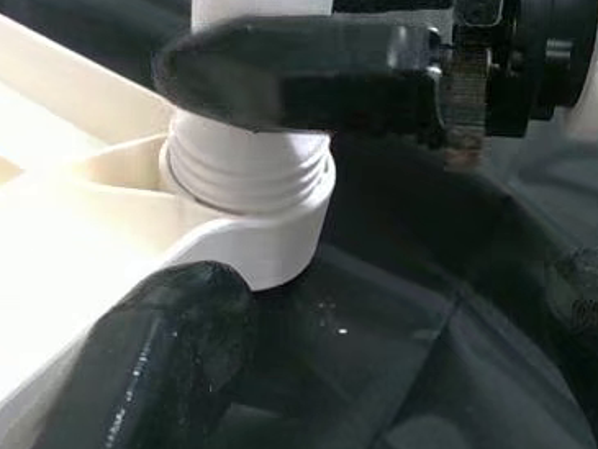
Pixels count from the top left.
Operator: checking depth order, the spot at (200, 18) or the spot at (79, 64) nearer the camera?
Robot: The spot at (200, 18)
Operator: Is the separation between the spot at (171, 300) and the camera under 16 centimeters?
Robot: Yes
Operator: So how far away from us is the spot at (331, 244) in this picture?
Robot: Approximately 22.5 centimeters
Operator: Depth to the spot at (43, 77), please.
Robot: Approximately 22.2 centimeters
